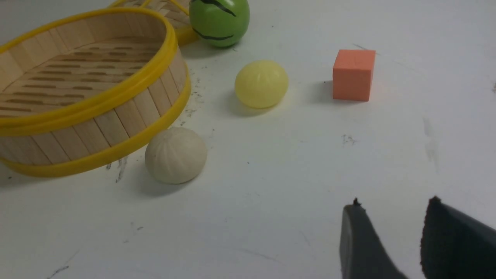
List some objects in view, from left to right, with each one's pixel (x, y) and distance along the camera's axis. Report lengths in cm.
- bamboo steamer basket: [79, 93]; 38.4 cm
- beige round ball: [174, 155]; 28.9 cm
- green striped toy watermelon: [221, 23]; 41.5 cm
- yellow round ball: [260, 84]; 33.9 cm
- orange cube: [353, 69]; 32.2 cm

